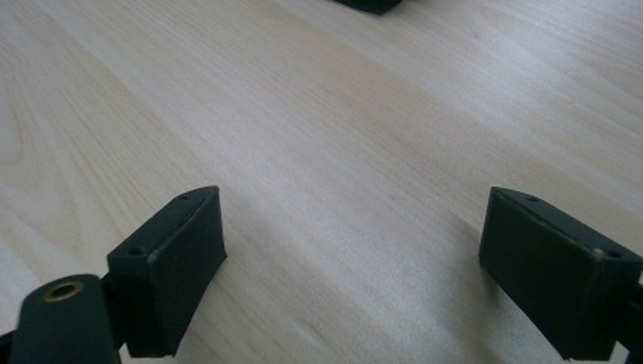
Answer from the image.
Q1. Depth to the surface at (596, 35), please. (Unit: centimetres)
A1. 15.3 centimetres

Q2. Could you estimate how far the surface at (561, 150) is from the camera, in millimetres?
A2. 124 millimetres

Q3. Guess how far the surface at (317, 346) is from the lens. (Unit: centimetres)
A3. 9.5 centimetres

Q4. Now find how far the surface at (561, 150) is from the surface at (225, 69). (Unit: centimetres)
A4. 14.0 centimetres

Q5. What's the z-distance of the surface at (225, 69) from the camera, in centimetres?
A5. 14.4 centimetres

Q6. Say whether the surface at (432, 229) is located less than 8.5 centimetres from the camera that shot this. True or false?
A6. False

